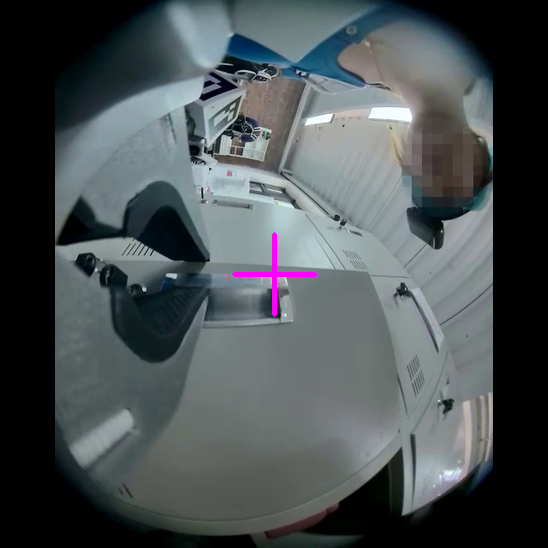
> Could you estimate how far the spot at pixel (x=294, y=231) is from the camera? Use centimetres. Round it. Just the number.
30
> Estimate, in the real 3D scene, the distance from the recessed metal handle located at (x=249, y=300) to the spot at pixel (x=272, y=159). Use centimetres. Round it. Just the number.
502
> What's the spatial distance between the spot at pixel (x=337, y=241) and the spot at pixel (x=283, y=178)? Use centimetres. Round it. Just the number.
414
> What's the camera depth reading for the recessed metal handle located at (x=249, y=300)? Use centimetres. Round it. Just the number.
11
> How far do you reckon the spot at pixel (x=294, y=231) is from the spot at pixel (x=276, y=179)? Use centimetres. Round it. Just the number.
391
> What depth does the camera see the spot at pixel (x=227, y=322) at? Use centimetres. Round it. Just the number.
10
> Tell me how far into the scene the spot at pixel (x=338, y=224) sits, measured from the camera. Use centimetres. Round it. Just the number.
45
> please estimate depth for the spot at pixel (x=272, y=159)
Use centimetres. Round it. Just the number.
342
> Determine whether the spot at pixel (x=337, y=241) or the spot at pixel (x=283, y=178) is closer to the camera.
spot at pixel (x=337, y=241)
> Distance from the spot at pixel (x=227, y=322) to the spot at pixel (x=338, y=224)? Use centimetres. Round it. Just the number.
51
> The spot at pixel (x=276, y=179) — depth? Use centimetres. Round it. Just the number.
321
